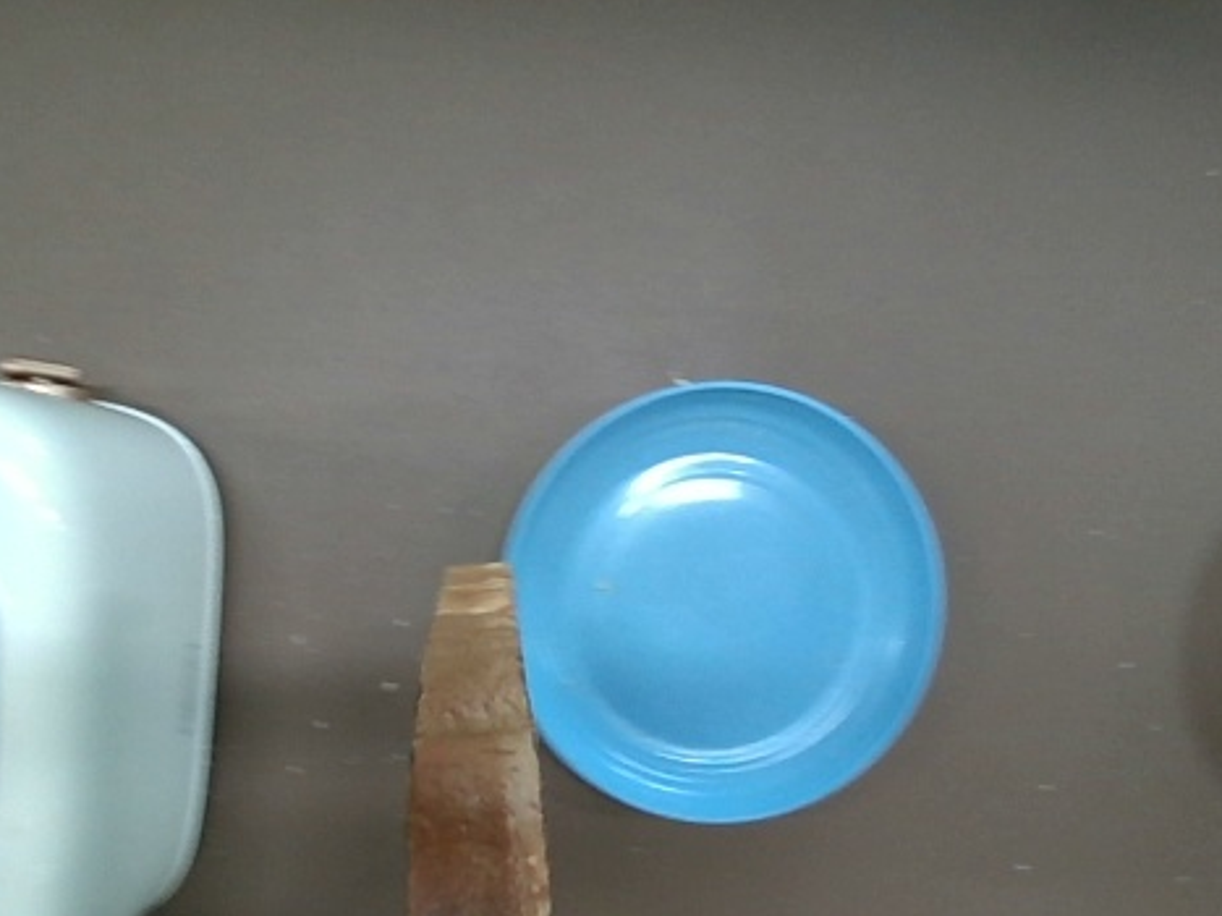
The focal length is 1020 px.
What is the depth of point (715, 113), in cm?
46.1
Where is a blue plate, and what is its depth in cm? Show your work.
Position in the image: (720, 603)
Endpoints: (693, 383), (771, 816)
Apparent size = √((771 - 693)² + (816 - 383)²) = 440 px
Actual size ≈ 19.9 cm
Distance = focal length × actual size / apparent size = 1020 × 19.9 / 440 = 46.1 cm
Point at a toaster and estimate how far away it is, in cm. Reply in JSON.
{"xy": [69, 723], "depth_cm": 31.3}
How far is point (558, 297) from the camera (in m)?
0.464
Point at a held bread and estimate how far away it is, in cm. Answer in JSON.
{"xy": [480, 828], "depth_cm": 12.6}
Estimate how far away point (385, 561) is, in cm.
46.8
